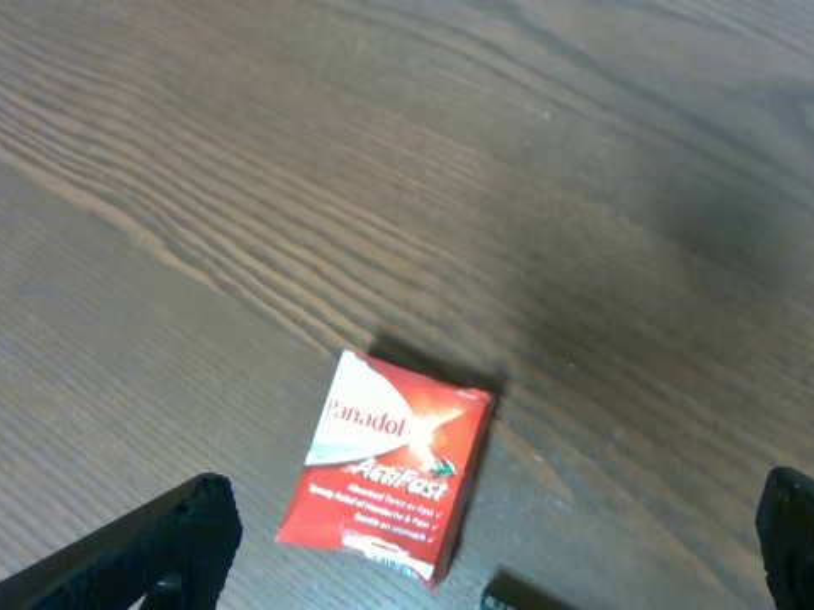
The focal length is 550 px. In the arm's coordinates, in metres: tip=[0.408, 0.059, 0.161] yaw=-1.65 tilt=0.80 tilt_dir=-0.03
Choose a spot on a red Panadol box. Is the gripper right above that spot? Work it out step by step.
Red Panadol box: at (380, 499)
Going straight down, the gripper lands at: (499, 502)
Error right in the image ≈ -0.048 m
Error up in the image ≈ 0.000 m
Image right, in the arm's axes = (cos(yaw), sin(yaw)) = (cos(-1.65), sin(-1.65)) = (-0.079, -0.997)
Image up, in the arm's axes = (-sin(yaw), cos(yaw)) = (0.997, -0.079)
Move = error right × image right + error up × image up = -0.048 × (-0.079, -0.997) + 0.000 × (0.997, -0.079) = (0.004, 0.048) m
Goal = tip + move = (0.408, 0.059) + (0.004, 0.048) = (0.412, 0.107) m
Distance to move = √(0.004² + 0.048²) = 0.048 m
Lined up (within 0.02 m)? 0.048 ≥ 0.02, so no
